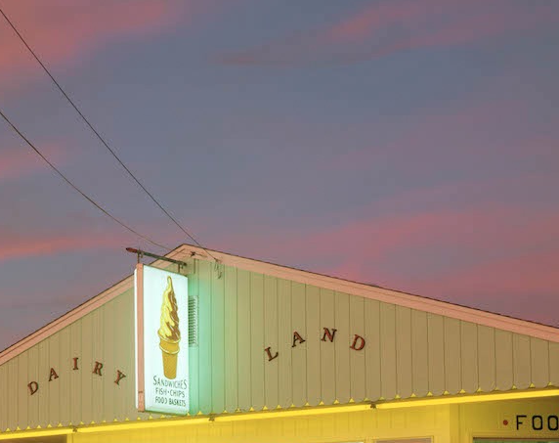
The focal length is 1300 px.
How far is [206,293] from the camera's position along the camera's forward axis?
21.3m

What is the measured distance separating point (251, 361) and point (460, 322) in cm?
363

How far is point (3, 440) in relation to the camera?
24.6m

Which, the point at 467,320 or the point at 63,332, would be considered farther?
the point at 63,332

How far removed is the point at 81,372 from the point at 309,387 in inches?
181

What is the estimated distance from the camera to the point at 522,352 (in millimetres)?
17962

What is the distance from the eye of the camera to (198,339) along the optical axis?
2125cm

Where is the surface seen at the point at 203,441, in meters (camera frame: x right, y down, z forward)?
(-1.28, 3.72, 21.95)

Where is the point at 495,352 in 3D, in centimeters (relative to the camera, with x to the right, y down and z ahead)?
(296, 180, 1816)

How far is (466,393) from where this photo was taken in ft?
60.3

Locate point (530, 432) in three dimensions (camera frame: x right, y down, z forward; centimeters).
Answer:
(369, 313, 1959)

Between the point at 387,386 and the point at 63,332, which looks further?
the point at 63,332

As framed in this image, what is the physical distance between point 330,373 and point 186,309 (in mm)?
2961

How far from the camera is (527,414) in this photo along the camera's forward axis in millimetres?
19588

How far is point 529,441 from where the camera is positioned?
64.6 feet

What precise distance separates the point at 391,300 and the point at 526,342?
2.19 m

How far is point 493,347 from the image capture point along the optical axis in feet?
59.7

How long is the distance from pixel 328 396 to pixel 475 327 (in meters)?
2.55

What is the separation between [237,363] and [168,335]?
3.89ft

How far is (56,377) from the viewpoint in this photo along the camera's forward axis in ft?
74.1
